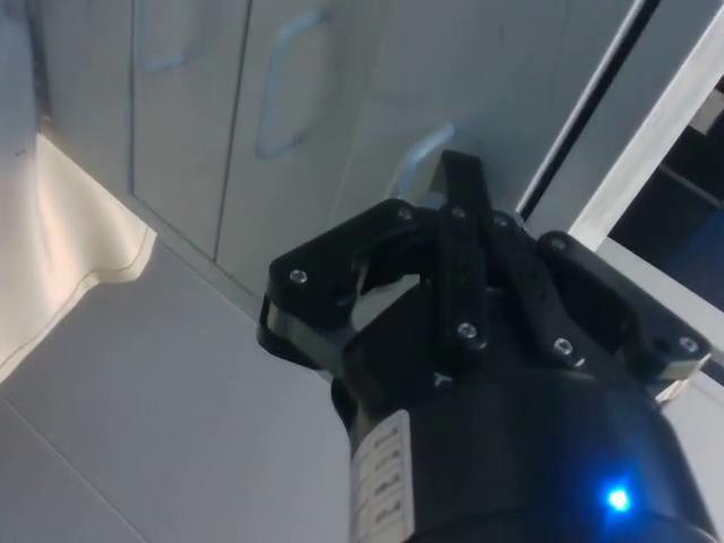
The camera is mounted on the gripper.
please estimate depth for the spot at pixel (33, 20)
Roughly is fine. 42 cm
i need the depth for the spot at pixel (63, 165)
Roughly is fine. 51 cm
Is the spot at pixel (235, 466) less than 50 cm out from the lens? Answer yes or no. No
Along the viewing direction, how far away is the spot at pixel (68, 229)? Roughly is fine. 57 cm
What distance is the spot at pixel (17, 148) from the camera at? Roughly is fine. 47 cm
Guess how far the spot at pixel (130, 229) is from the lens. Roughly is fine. 62 cm
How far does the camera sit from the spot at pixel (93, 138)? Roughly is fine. 45 cm
